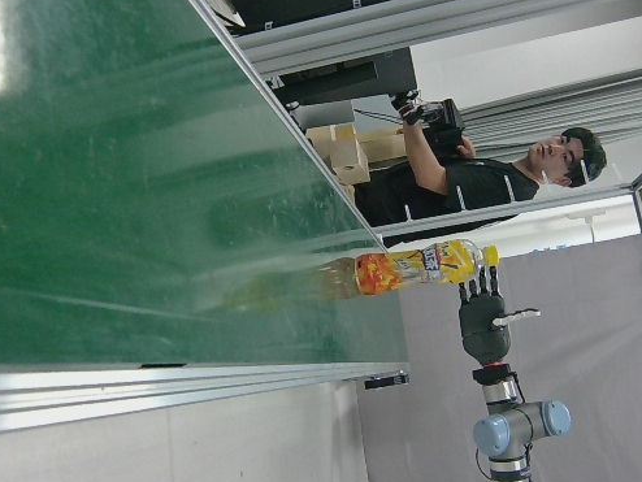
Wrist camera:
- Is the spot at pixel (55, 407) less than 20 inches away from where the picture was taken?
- Yes.
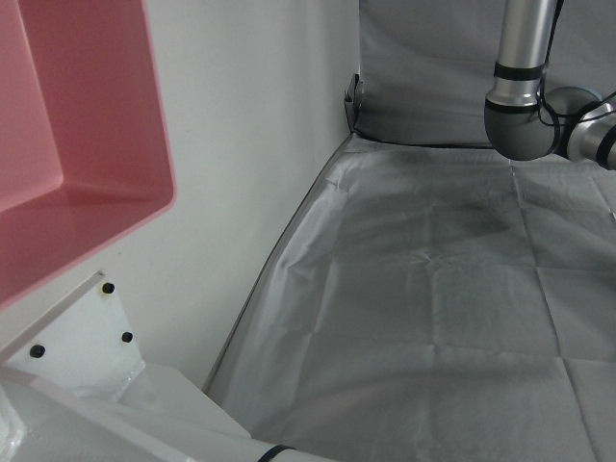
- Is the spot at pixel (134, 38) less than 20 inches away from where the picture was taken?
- Yes.
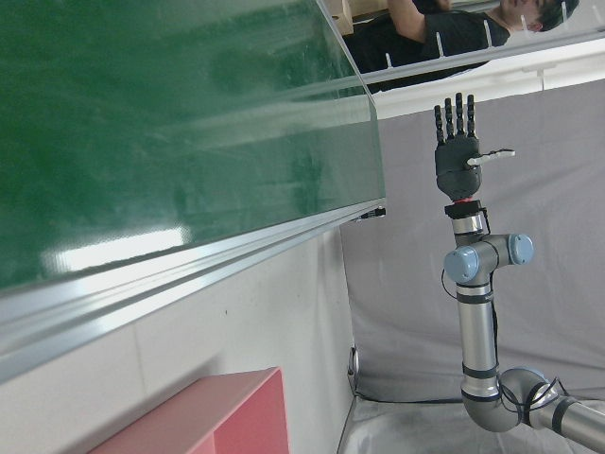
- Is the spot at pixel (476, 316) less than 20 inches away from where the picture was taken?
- No.
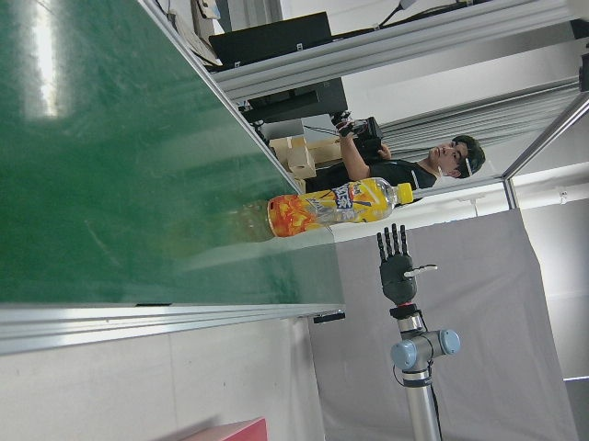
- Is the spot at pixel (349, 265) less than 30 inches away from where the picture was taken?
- No.
